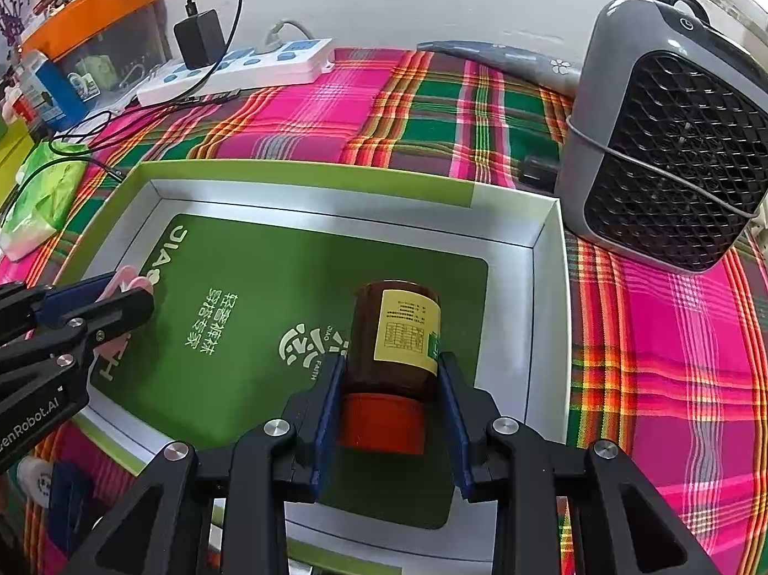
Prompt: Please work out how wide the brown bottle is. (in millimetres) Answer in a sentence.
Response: The width across the brown bottle works out to 28 millimeters.

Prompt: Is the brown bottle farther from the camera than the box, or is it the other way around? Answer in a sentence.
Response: In this photo, of the brown bottle and the box, the more distant one is the box.

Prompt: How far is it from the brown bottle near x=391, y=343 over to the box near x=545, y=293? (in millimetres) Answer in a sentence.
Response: The 3D distance between the brown bottle and the box comes to 69 millimeters.

